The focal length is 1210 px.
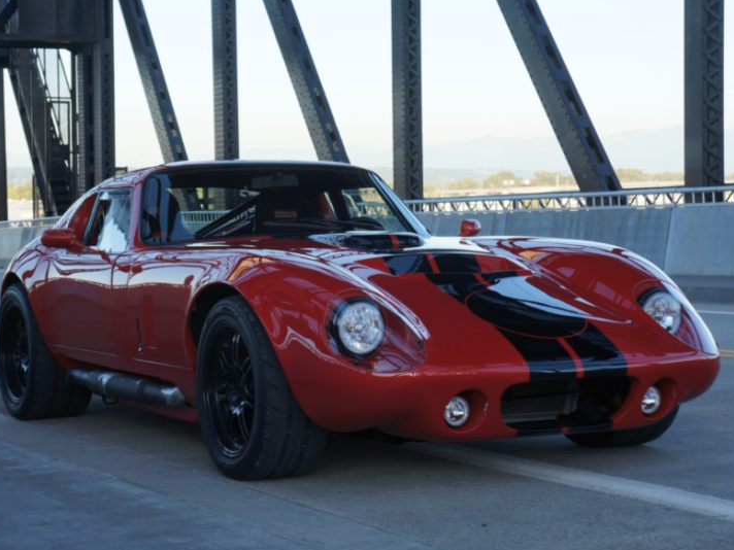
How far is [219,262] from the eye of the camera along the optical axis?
5076 millimetres

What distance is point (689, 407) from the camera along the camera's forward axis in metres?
6.53

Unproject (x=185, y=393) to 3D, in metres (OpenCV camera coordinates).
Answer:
(-0.80, 0.53, 5.32)

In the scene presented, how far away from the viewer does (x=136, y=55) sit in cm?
3011

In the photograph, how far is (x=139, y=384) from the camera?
222 inches

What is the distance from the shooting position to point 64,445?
5.73 meters

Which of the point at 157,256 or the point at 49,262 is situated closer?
the point at 157,256

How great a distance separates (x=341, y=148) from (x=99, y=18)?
476 inches

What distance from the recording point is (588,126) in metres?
17.4

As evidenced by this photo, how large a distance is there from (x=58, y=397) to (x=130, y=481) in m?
1.93

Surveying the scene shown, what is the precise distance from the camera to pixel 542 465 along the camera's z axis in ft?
16.7

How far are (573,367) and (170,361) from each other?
1816 mm

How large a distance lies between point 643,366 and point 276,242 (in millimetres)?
1738

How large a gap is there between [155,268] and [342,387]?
1.48m

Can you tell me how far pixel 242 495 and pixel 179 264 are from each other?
4.12ft

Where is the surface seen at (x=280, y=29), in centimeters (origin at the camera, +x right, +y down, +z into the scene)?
(-176, -502, 2463)

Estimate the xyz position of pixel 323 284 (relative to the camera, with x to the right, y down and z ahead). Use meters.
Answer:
(-0.17, 0.04, 4.60)

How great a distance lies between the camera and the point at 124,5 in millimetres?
31035

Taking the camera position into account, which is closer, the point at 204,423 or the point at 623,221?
the point at 204,423

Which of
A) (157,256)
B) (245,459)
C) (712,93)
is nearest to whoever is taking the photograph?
(245,459)

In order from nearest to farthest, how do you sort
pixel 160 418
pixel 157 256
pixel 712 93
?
pixel 157 256 < pixel 160 418 < pixel 712 93

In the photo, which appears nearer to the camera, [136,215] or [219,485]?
[219,485]

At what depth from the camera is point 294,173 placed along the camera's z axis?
20.7 feet
